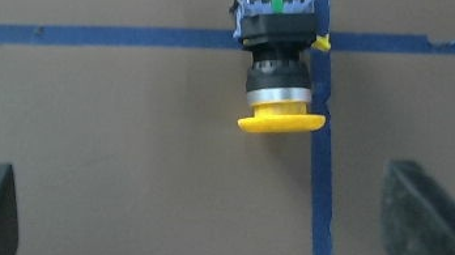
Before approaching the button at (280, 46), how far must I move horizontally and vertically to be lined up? Translate 4 cm to the right and 1 cm up.
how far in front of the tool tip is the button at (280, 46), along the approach 12 cm in the pointing direction.
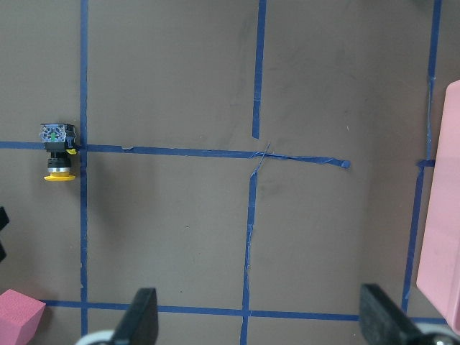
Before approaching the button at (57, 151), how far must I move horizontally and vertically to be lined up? Translate 25 cm to the left and 6 cm up.
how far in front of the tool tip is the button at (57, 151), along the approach 29 cm in the pointing direction.
